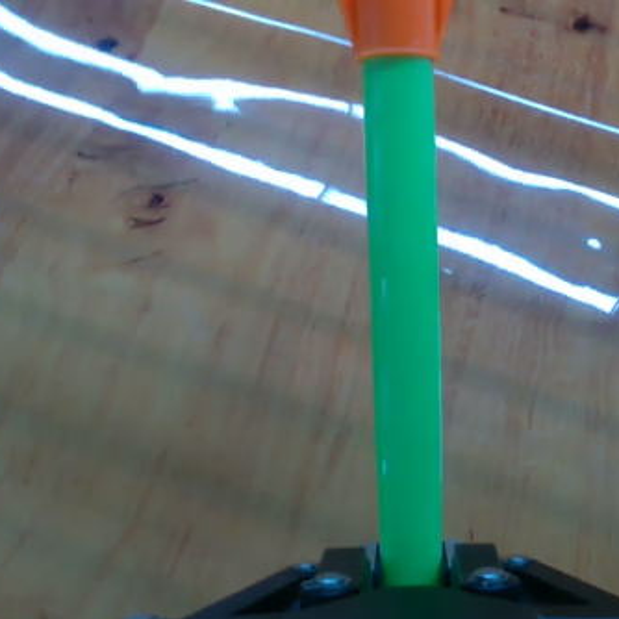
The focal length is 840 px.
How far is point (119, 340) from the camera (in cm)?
34.0
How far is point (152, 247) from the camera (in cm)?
35.7
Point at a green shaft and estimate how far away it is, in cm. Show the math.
Location: (401, 76)
Opposite edges: (374, 322), (439, 320)
Size in the image = √((439 − 374)² + (322 − 320)²) = 65 px
Actual size ≈ 1.1 cm
Depth = focal length × actual size / size in the image = 840 × 1.1 / 65 = 14.2 cm
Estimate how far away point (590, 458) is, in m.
0.336
